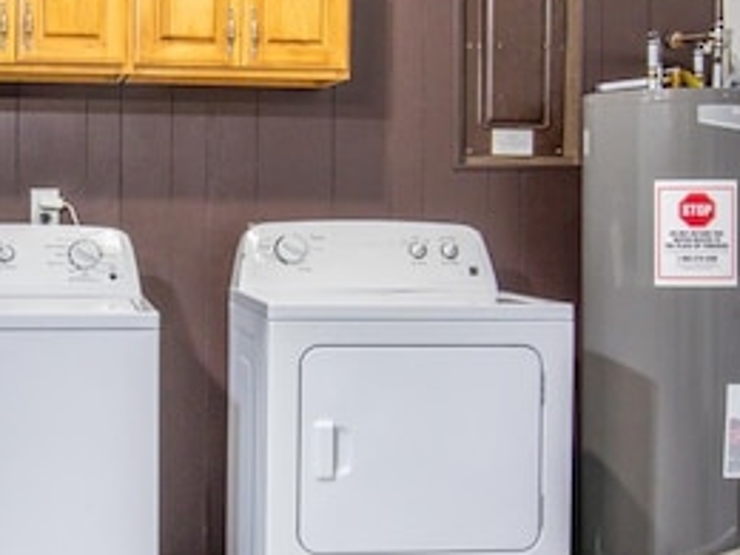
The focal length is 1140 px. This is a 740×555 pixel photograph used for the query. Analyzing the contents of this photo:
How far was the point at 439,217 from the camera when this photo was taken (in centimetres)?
349

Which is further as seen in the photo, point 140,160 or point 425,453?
point 140,160

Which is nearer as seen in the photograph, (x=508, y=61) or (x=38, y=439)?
(x=38, y=439)

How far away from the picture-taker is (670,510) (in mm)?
3203

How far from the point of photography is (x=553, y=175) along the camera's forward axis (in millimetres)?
3584

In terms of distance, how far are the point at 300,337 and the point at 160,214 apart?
842 millimetres

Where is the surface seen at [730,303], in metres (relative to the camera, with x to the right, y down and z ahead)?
(0.92, 0.06, 3.18)

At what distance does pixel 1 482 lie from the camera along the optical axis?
2432 mm

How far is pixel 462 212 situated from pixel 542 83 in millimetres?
462

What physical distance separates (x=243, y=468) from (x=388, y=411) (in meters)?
0.47

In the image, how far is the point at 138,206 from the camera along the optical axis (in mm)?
3251

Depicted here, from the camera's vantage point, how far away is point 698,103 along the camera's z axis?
10.3 ft

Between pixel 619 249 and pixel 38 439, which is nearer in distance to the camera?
pixel 38 439

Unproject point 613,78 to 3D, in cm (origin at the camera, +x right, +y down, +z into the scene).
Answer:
(73, -61, 362)

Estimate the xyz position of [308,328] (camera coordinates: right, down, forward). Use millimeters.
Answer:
(-144, 116, 2627)

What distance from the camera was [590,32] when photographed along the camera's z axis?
359 centimetres

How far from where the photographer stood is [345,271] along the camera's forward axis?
312cm

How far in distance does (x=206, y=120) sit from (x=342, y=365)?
101cm

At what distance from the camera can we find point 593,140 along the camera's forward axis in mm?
3274

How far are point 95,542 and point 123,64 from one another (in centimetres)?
124

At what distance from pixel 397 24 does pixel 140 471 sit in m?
1.62
